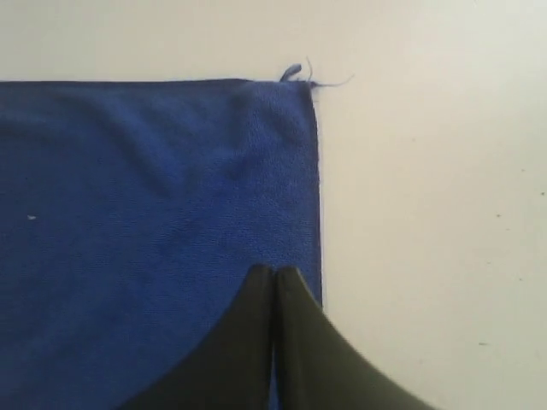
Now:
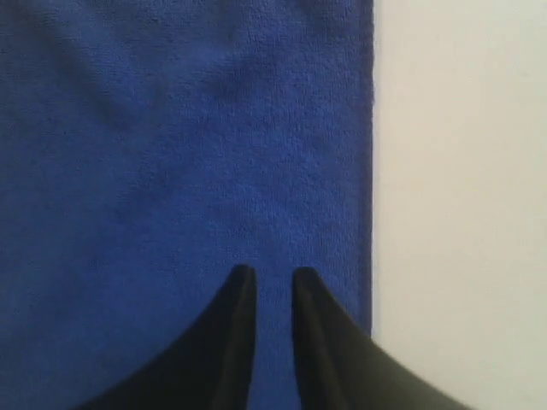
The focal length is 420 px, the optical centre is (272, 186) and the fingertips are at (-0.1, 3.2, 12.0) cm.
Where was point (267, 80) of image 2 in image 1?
[257, 169]
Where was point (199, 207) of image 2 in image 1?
[213, 245]
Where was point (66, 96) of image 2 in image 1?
[129, 176]
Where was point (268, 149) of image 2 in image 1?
[257, 208]
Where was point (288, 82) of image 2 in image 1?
[270, 170]
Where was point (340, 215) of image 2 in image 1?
[302, 248]
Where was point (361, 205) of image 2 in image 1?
[314, 242]
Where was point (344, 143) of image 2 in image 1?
[303, 205]
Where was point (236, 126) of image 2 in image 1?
[238, 195]
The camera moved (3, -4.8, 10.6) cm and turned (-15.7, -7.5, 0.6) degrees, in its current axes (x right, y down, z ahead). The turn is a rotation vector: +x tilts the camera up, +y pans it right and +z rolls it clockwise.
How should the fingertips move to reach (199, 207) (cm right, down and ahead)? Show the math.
Same point in image 1: (213, 245)
Lens distortion: small
With the camera's turn undone = (213, 245) rotated by (15.7, 7.5, -0.6) degrees = (269, 129)
Shift in y = 129 − 207 = -78 px
Pixels from centre = 129 − 186 = -57 px
Depth = (focal length × move down − pixels from centre × move ahead) / shift = (420 × (-4.8) − (-57) × 10.6) / (-78) = (-2016 − (-604.2)) / (-78) = -1411.8 / (-78) = 18.1 cm
Right of the camera = (x − centre x) × depth / focal length = (199 − 272) × 18.1 / 420 = -3.1 cm
Down from the camera = (y − centre y) × depth / focal length = (207 − 186) × 18.1 / 420 = 0.9 cm
From the fingertips = (right, down, depth) − fingertips = (-3.1, 0.9, 18.1) − (-0.1, 3.2, 12.0) = (-3.0, -2.3, 6.1) cm
Is that point where the fingertips would close? no
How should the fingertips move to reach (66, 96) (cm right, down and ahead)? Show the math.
Same point in image 1: (129, 176)
Lens distortion: small
With the camera's turn undone = (129, 176) rotated by (15.7, 7.5, -0.6) degrees = (183, 61)
Shift in x = 183 − 66 = 117 px
Pixels from centre = 183 − 272 = -89 px
Depth = (focal length × move right − pixels from centre × move ahead) / shift = (420 × 3 − (-89) × 10.6) / 117 = (1260 − (-943.4)) / 117 = 2203.4 / 117 = 18.8 cm
Right of the camera = (x − centre x) × depth / focal length = (66 − 272) × 18.8 / 420 = -9.2 cm
Down from the camera = (y − centre y) × depth / focal length = (96 − 186) × 18.8 / 420 = -4.0 cm
From the fingertips = (right, down, depth) − fingertips = (-9.2, -4.0, 18.8) − (-0.1, 3.2, 12.0) = (-9.1, -7.2, 6.8) cm
Is that point where the fingertips would close? no
